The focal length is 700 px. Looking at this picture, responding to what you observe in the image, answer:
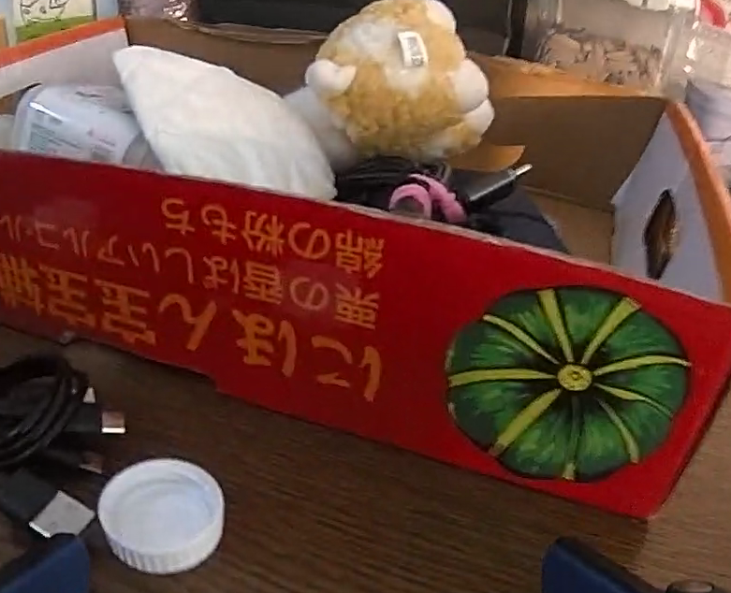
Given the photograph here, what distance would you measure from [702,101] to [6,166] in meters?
0.444

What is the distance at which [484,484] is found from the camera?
18.2cm

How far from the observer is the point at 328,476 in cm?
18.0

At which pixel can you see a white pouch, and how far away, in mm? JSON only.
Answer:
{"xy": [223, 135], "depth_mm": 247}

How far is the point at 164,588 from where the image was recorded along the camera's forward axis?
144 mm

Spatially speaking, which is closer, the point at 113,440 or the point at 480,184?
the point at 113,440

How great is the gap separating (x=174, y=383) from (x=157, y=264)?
4.1 centimetres

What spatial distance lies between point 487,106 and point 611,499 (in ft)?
0.504

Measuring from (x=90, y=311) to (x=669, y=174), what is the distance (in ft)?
0.764

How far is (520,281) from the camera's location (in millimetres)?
152

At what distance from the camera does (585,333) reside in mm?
153

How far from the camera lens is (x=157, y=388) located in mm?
203

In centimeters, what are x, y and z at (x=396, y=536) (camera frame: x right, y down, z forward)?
(0.8, 5.9, 16.5)

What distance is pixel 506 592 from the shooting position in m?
0.154

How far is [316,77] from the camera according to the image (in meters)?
0.228

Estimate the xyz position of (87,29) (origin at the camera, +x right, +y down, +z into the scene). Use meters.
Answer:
(-0.159, -0.162, 0.366)

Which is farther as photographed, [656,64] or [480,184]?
[656,64]

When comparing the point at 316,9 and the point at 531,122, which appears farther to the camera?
the point at 316,9
